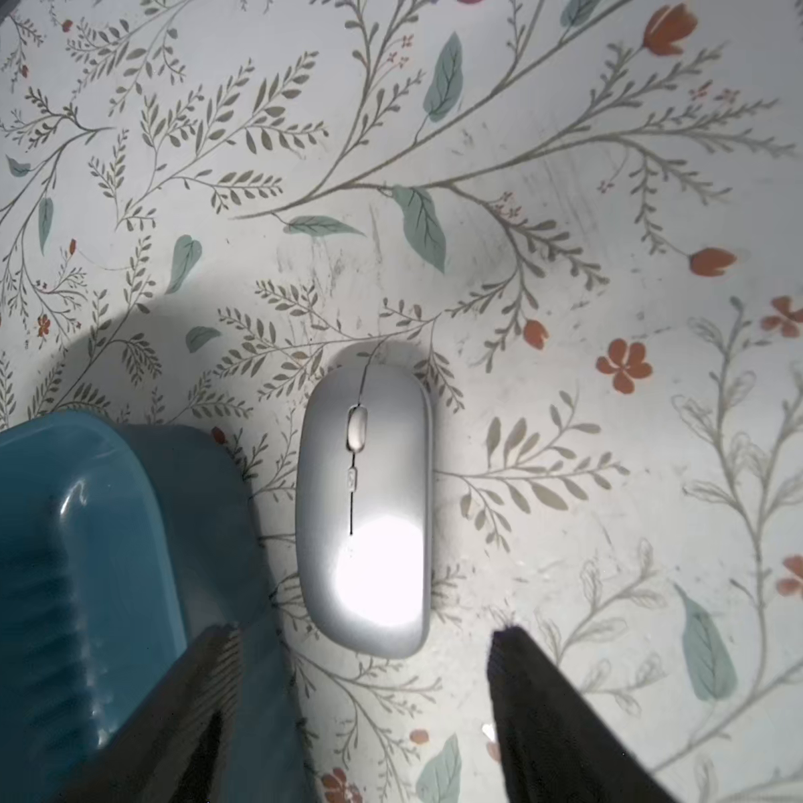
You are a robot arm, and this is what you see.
I need to know whether the grey mouse is less than 3.6 centimetres from the hand's fingertips. Write 1 for yes and 0 for no. Answer: 0
